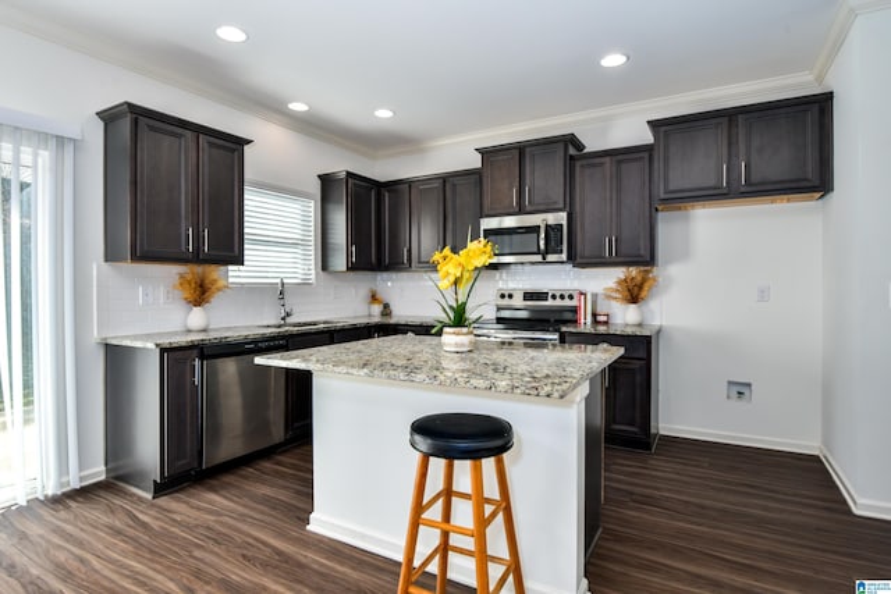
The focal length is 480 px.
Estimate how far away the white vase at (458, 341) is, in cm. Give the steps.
Edge pixels: (440, 339), (475, 339)
True size ≈ 16.3 cm
Apparent size = 475 − 440 = 35 px
Distance = focal length × true size ÷ apparent size = 480 × 16.3 ÷ 35 = 223.5 cm
